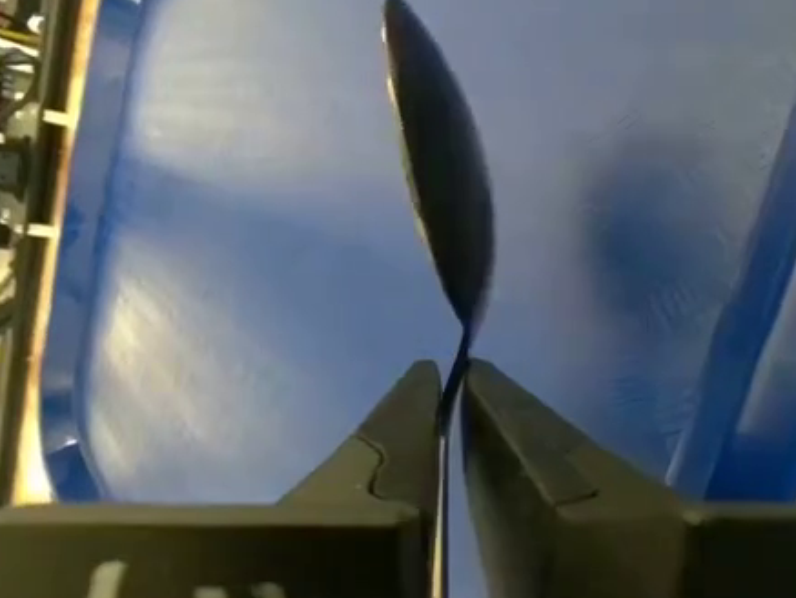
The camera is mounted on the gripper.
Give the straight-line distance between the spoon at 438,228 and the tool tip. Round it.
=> Around 0.04 m
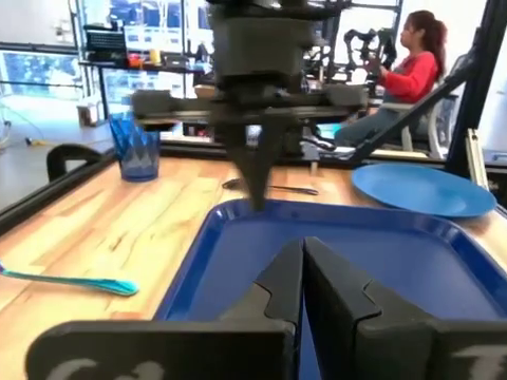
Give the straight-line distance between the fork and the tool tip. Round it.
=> Around 0.34 m
